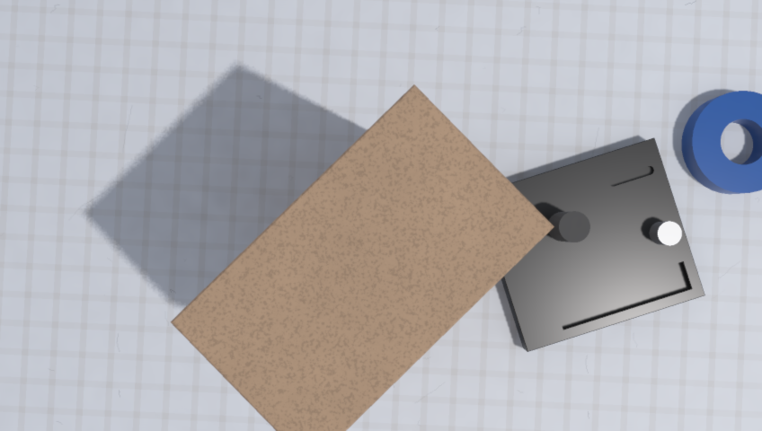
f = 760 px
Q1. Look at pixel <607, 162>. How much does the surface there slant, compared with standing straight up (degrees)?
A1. 90

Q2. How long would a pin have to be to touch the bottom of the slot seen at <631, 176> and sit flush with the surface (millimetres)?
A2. 4

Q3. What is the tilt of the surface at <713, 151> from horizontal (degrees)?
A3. 0

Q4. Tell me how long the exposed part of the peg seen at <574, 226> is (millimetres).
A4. 34

